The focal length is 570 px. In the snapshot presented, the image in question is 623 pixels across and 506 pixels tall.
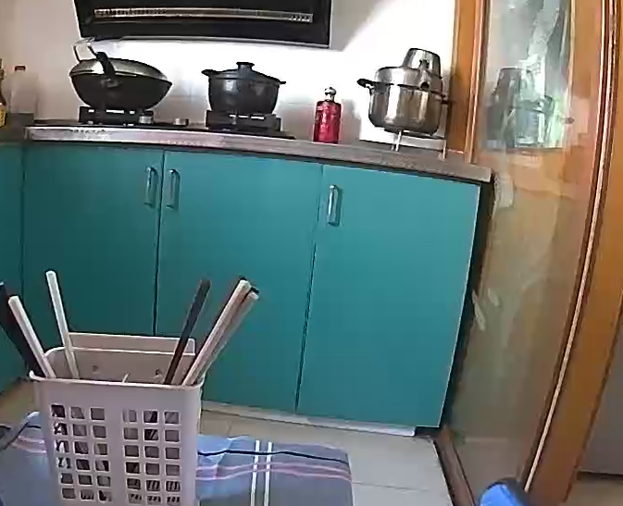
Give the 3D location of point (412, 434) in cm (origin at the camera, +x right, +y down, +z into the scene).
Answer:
(30.3, 52.0, 158.6)

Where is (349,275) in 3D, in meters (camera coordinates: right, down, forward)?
(0.099, 0.057, 1.486)

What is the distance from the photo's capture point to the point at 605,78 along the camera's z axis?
2.671 feet

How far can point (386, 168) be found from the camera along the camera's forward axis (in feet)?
4.720

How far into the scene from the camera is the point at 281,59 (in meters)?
1.848

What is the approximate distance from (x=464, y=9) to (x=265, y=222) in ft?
3.459

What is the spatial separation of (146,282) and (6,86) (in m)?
1.046

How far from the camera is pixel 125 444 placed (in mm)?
439

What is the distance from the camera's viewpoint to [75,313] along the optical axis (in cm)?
150.7

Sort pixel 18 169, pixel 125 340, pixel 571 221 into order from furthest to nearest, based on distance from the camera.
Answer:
pixel 18 169 → pixel 571 221 → pixel 125 340

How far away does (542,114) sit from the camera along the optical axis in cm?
114.5

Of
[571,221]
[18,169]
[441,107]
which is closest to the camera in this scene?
[571,221]

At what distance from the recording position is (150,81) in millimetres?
1596

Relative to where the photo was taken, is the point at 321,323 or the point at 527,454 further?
the point at 321,323

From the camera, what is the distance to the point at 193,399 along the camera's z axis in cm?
43.7

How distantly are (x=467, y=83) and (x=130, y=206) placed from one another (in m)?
1.120

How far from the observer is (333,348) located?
1.523m

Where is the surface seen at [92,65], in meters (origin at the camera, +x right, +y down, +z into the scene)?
(-0.622, -0.567, 1.518)

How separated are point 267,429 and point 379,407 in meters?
0.320

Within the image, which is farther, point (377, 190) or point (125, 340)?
point (377, 190)

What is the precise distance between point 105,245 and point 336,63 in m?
0.973

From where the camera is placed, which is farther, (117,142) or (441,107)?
(441,107)

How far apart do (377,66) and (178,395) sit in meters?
1.652
